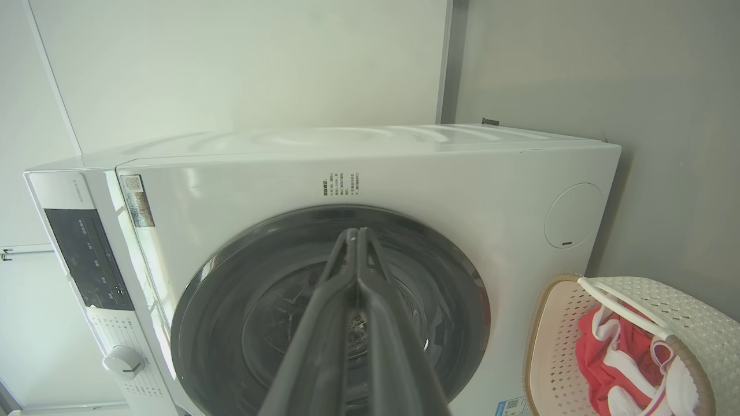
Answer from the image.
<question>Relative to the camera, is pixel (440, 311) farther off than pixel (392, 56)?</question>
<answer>no</answer>
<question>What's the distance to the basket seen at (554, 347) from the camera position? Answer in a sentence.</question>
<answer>I'd say 18.3 inches.</answer>
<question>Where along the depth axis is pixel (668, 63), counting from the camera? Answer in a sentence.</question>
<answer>The depth is 14.3 inches.</answer>
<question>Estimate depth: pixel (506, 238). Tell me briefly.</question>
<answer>17.1 inches or so.</answer>
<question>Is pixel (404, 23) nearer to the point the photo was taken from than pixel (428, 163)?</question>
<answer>no</answer>
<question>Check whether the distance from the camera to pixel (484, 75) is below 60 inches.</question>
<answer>yes</answer>
